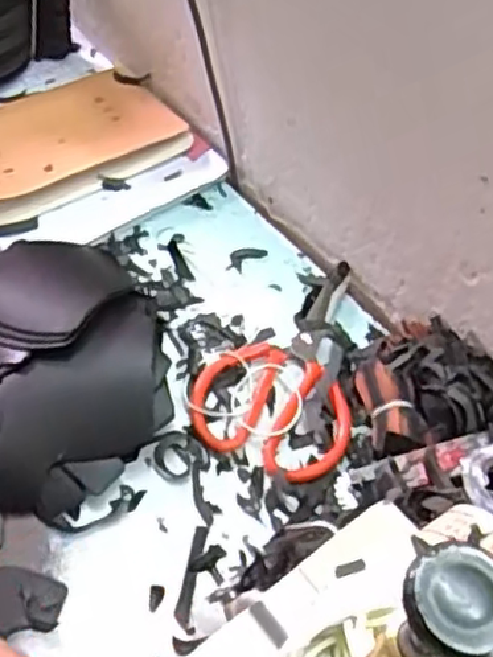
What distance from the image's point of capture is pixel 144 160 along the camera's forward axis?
72.8cm

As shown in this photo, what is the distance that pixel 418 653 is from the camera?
0.187 metres

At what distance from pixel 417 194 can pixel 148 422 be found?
0.804 ft

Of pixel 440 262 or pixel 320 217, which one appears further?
pixel 320 217

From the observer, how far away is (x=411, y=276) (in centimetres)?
63.5

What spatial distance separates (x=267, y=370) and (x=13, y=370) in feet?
0.601

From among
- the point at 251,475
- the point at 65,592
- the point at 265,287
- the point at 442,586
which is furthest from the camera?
the point at 265,287

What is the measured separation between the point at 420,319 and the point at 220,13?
0.290 meters

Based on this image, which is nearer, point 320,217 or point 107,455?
point 107,455

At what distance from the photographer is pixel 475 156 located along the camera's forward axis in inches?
20.47

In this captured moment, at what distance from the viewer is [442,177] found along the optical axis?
55.1 cm

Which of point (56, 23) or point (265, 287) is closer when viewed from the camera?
point (265, 287)

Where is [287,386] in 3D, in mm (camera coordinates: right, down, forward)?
(31, 43, 624)

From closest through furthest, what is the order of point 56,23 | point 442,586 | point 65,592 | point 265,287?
point 442,586, point 65,592, point 265,287, point 56,23

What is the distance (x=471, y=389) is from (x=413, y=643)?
42.5 cm

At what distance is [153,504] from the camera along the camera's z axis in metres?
0.565

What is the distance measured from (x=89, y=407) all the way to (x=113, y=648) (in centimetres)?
15.0

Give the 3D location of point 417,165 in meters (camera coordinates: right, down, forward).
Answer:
(0.118, -0.112, 0.566)

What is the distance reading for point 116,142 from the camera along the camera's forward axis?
28.46 inches

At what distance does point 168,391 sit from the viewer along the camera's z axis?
1.967 feet

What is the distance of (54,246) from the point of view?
0.655 m

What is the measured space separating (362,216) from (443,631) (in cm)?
50.6

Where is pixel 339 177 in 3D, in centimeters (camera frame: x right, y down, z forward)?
(7.3, -11.8, 64.5)
